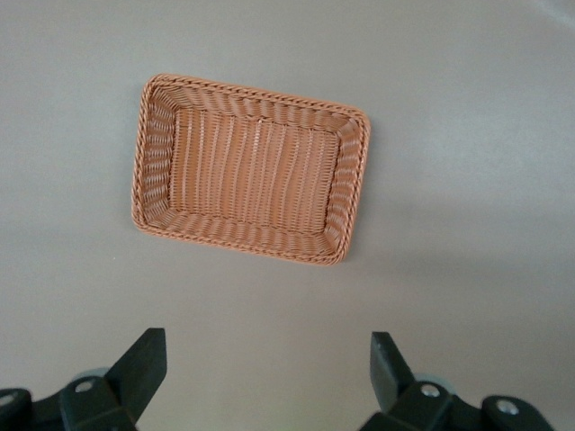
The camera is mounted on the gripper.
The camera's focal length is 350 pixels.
Would you say pixel (444,348) sits under 300 mm away from the camera?
=> No
Would you say pixel (12,121) sits under 290 mm away from the camera?
=> No
Would you say pixel (291,291) sits under 1200 mm away from the camera?
=> Yes
Would you say pixel (402,300) sits under 1000 mm away from the camera?
=> Yes
Would you say pixel (300,141) sits under 1000 mm away from the camera?
=> Yes
Would you say pixel (266,288) sits under 250 mm away from the camera?
=> No
